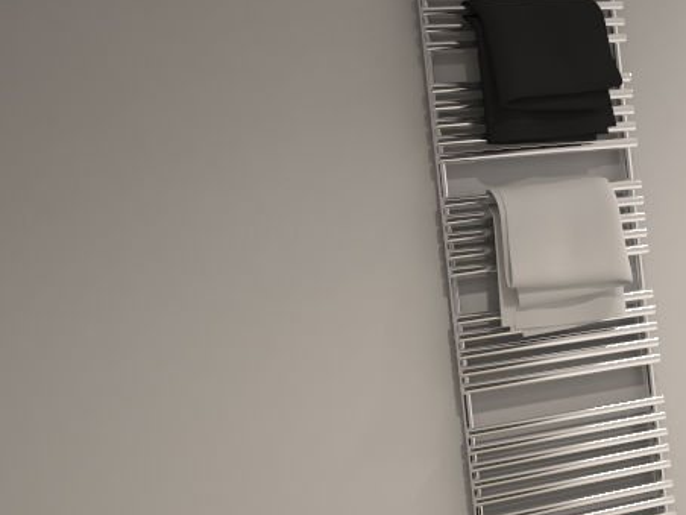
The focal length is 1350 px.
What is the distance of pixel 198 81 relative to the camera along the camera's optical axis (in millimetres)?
2541

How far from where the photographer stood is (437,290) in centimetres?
271

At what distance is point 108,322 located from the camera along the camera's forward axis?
2463 millimetres

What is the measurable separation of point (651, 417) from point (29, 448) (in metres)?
1.28

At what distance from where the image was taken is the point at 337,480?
261 centimetres

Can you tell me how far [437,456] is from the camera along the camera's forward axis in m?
2.69

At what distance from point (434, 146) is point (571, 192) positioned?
0.99ft

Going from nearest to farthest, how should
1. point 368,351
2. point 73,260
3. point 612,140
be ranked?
point 73,260 → point 368,351 → point 612,140

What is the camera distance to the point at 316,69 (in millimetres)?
2628

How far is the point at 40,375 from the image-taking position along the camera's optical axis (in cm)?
241

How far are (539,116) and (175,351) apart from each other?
34.2 inches

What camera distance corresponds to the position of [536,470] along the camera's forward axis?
8.94ft

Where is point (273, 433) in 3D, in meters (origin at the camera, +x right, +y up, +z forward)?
(-0.13, -0.34, 2.57)

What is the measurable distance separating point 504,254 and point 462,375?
0.26 meters

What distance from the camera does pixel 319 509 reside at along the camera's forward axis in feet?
8.52

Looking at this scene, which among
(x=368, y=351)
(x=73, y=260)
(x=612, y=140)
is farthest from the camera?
(x=612, y=140)

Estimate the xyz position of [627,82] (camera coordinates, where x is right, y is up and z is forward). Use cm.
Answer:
(62, 38, 289)

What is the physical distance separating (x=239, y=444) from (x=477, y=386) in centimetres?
49

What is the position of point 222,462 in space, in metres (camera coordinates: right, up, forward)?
(-0.23, -0.38, 2.53)

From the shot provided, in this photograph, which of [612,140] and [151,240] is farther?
[612,140]

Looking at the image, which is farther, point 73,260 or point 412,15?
point 412,15

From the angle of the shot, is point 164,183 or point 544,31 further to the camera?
point 544,31

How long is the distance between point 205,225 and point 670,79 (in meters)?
1.10
